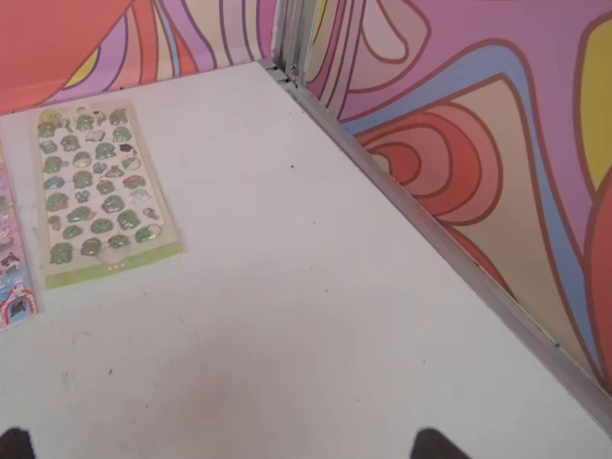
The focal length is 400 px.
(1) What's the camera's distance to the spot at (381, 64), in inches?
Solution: approx. 15.4 in
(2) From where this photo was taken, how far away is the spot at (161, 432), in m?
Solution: approx. 0.212 m
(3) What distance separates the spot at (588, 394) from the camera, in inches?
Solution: approx. 12.2 in
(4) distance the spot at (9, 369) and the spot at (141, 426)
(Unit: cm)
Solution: approx. 8.7 cm
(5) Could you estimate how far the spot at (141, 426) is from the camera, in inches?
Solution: approx. 8.3 in
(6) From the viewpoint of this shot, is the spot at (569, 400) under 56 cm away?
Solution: yep
